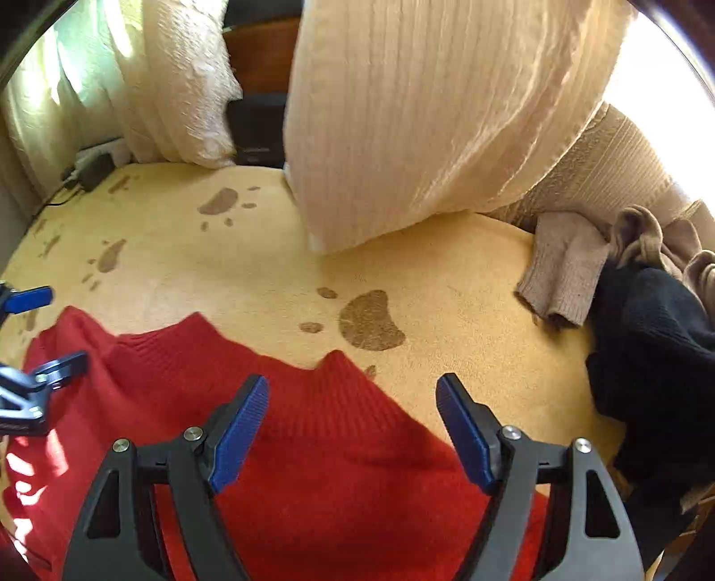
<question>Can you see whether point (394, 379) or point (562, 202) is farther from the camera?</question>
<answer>point (562, 202)</answer>
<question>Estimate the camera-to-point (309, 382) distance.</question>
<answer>0.145 meters</answer>
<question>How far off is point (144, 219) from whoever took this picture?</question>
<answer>0.227 meters</answer>
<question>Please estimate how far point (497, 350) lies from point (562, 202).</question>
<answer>0.184 meters</answer>
